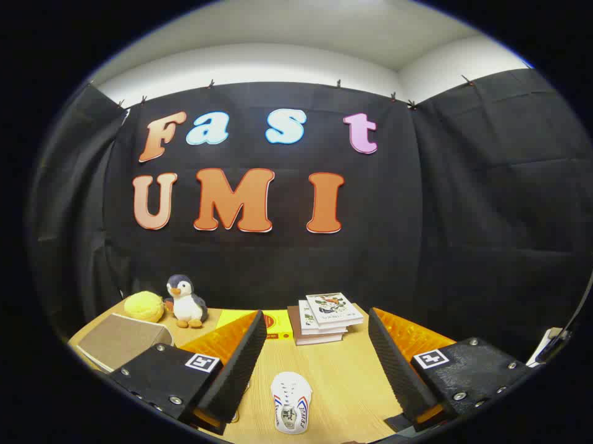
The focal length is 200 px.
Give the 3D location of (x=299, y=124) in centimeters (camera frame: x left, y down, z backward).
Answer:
(-0.6, -57.9, -94.1)

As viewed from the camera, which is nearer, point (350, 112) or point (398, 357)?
point (398, 357)

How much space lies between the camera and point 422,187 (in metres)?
1.00

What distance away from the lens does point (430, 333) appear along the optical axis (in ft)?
0.27

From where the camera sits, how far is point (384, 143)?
0.98 metres

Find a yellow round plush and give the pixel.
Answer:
(144,306)

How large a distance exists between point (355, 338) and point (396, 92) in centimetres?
170.1

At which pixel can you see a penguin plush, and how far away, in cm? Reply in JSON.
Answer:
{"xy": [186, 301], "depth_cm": 61.5}

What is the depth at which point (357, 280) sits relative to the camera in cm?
94.0

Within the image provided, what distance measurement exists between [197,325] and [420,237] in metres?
1.18

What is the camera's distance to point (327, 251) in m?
0.94

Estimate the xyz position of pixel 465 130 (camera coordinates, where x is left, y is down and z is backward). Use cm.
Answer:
(-86.9, -58.2, -67.7)

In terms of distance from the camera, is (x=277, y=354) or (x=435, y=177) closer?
(x=277, y=354)

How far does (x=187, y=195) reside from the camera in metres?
0.89

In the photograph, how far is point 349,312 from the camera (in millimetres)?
607

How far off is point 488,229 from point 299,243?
0.90 metres

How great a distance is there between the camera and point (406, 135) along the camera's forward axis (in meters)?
0.99

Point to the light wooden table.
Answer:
(340, 382)

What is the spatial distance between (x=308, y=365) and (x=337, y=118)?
125.1cm

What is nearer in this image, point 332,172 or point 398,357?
point 398,357
